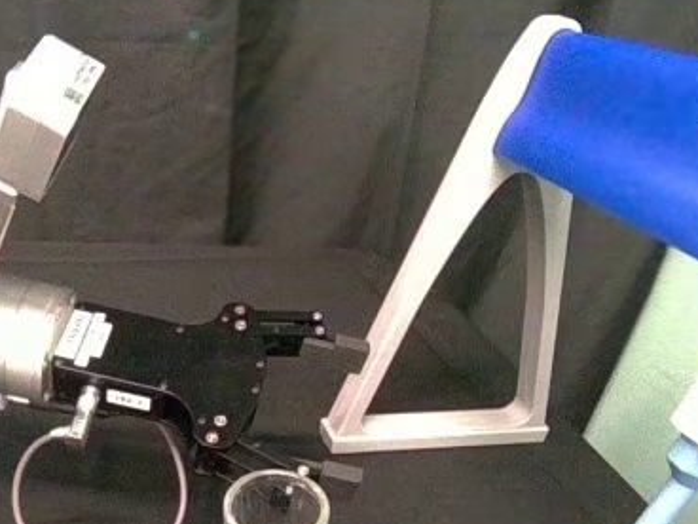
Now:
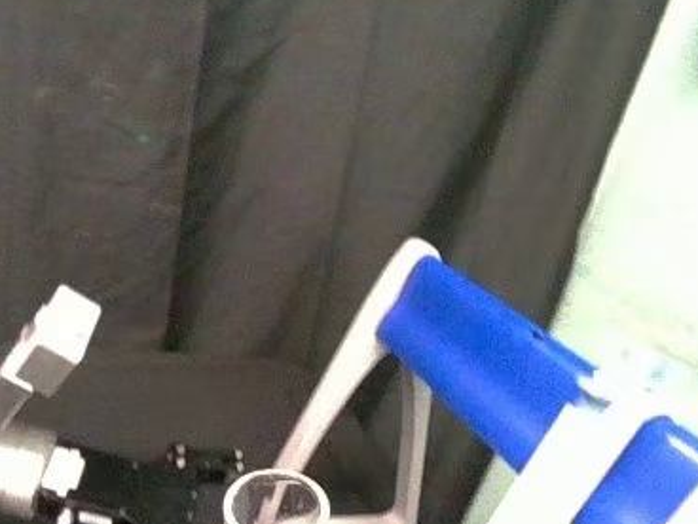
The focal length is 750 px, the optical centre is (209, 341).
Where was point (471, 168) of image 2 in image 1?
out of view
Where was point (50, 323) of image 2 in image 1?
[24, 82]
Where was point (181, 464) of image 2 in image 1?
[241, 327]
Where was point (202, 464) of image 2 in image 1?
[269, 328]
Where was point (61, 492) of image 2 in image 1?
[81, 362]
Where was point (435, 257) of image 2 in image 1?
[574, 30]
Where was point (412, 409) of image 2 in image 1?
[542, 261]
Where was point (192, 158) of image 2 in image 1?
[243, 4]
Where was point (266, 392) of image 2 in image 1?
[346, 282]
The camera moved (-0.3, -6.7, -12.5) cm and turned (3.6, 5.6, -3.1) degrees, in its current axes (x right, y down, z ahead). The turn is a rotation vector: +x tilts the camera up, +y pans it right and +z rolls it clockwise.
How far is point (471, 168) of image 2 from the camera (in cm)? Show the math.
Match in image 1: out of view, so can't triangulate
Depth by eye ≈ 87.9 cm
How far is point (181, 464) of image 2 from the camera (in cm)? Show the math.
Match in image 1: (241, 327)
Lens distortion: small
With the camera's turn undone = (241, 327) rotated by (-3.6, -5.6, 3.1) degrees = (167, 374)
Disparity in y = 374 − 464 = -90 px
Pixels from centre = 374 − 341 = 33 px
Depth = (focal length × move down − pixels from centre × move ahead) / disparity = (750 × (-6.7) − 33 × (-12.5)) / (-90) = (-5025 − (-412.5)) / (-90) = -4612.5 / (-90) = 51.2 cm
